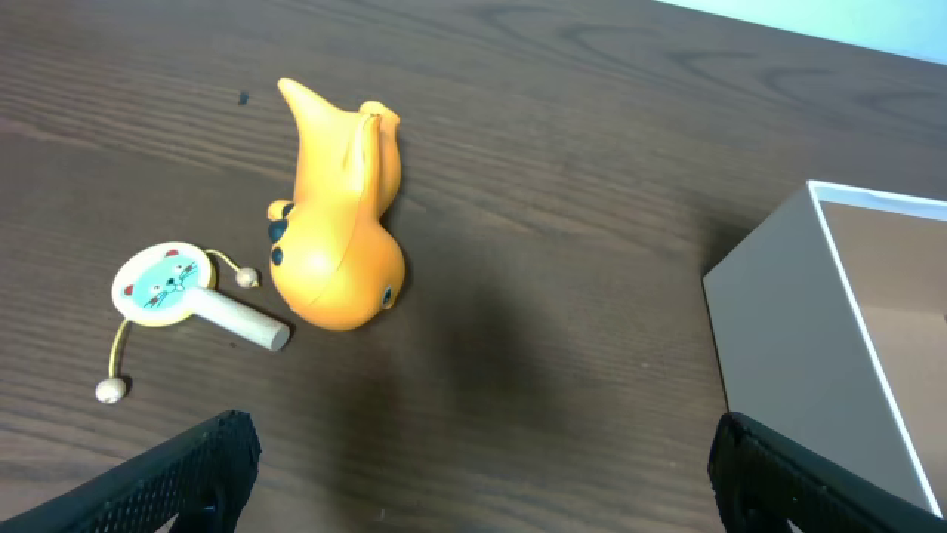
<question>How much lateral travel brings the tool tip in line with the small drum rattle near [163, 286]? A rough figure will do.</question>
<answer>17 centimeters to the left</answer>
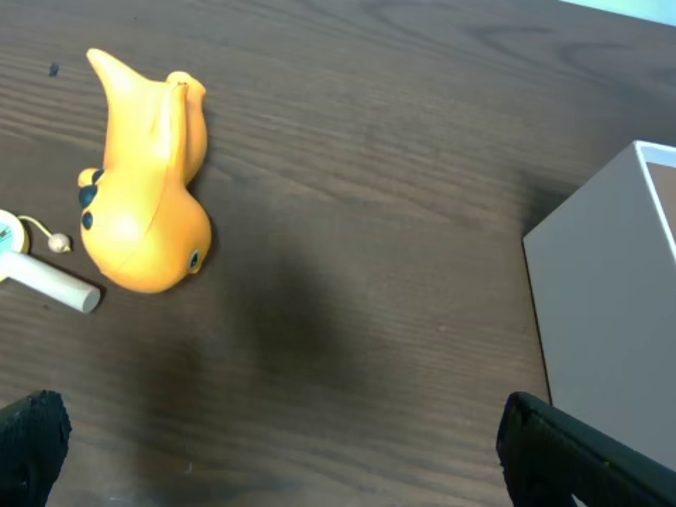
<question>How much lateral travel brings the tool tip in line with the yellow duck toy near [147, 224]? A rough figure will do.</question>
<answer>6 centimeters to the left</answer>
